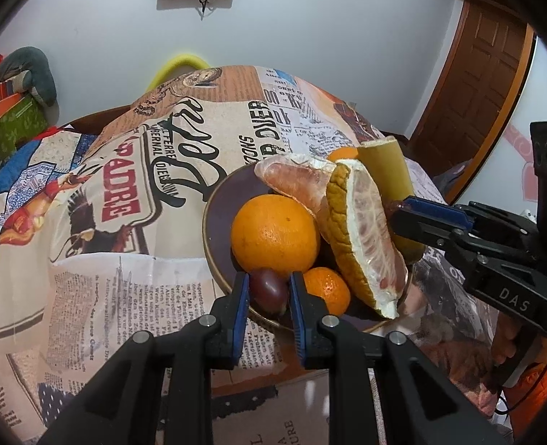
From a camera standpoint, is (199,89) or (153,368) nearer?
(153,368)

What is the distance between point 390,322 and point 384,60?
1919 mm

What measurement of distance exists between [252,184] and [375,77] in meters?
1.827

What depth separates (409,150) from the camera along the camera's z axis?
1915 millimetres

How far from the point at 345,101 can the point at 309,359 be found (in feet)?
6.083

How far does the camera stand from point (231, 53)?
3.329 ft

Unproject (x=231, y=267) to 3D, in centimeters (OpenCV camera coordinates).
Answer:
(-2.9, 3.1, 15.0)

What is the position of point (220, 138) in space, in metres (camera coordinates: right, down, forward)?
(-0.077, -0.122, 0.303)

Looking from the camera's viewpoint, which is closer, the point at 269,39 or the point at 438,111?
the point at 269,39

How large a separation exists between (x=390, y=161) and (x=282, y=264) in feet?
0.364

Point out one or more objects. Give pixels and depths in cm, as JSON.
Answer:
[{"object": "small dark-red grape", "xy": [267, 291], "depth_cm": 11.2}, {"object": "small mandarin", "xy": [327, 289], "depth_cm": 12.5}, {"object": "round dark-brown plate", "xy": [217, 212], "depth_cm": 18.0}, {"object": "large orange", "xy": [274, 235], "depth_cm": 13.4}, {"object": "pale yellow-green cut stalk", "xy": [387, 169], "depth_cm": 15.0}, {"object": "newspaper-print tablecloth", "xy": [109, 278], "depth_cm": 12.1}]

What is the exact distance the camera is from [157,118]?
0.354 metres

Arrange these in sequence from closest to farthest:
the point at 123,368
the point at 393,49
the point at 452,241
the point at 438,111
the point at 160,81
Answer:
the point at 123,368 < the point at 452,241 < the point at 160,81 < the point at 393,49 < the point at 438,111

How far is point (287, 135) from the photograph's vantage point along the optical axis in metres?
0.356

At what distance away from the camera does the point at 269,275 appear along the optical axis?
11.8 centimetres

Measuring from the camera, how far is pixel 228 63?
1065 mm

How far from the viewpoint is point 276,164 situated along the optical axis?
0.573 ft

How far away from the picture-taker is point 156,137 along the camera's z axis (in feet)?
0.827
